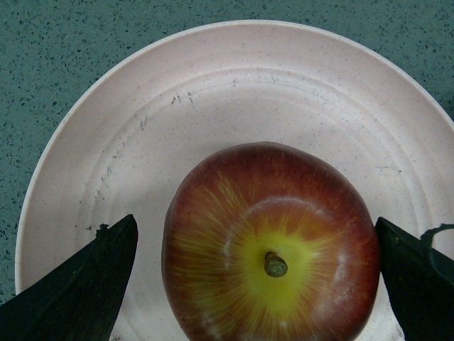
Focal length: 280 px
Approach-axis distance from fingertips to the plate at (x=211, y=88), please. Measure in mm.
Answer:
I'd say 85 millimetres.
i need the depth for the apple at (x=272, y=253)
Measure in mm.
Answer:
The depth is 83 millimetres.
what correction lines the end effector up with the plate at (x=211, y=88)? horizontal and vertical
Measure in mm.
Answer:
Needs 19 millimetres left and 29 millimetres up to point at the plate at (x=211, y=88).
